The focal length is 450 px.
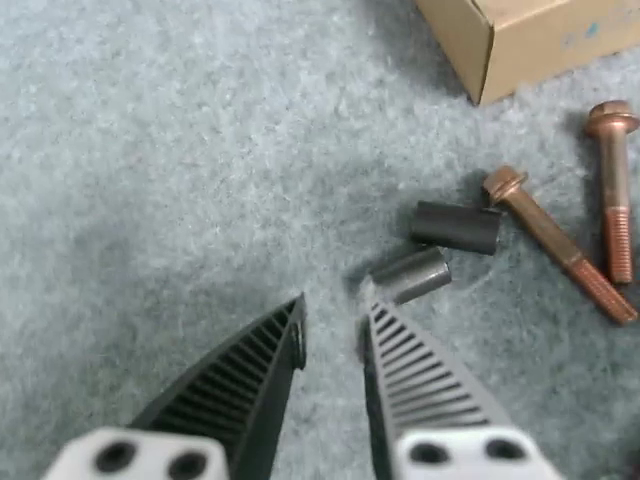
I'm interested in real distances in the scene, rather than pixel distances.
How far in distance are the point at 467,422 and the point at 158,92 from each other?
9.32 inches

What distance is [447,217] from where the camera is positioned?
17.8cm

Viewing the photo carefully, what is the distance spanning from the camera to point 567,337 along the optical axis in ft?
0.557

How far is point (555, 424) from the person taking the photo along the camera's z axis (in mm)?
161

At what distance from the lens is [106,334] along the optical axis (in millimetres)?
208

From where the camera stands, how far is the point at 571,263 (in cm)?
17.2

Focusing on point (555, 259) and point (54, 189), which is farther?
point (54, 189)

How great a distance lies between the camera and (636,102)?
195 millimetres

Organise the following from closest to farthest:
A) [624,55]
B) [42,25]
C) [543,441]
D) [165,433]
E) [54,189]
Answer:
[165,433]
[543,441]
[624,55]
[54,189]
[42,25]

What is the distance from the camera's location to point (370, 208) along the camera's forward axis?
20.2 centimetres

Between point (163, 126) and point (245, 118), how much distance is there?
0.152ft

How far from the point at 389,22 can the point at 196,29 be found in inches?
4.37

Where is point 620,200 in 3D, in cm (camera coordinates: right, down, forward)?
(11.6, -1.6, 17.4)

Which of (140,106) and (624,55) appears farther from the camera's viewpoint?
(140,106)

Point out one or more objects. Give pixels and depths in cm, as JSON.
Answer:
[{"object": "sleeve", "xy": [410, 275], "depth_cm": 17.4}]

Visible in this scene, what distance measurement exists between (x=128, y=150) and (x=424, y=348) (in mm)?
203

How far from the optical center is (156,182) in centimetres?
23.1

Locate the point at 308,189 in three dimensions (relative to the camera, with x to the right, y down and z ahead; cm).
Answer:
(-0.5, -2.4, 21.2)
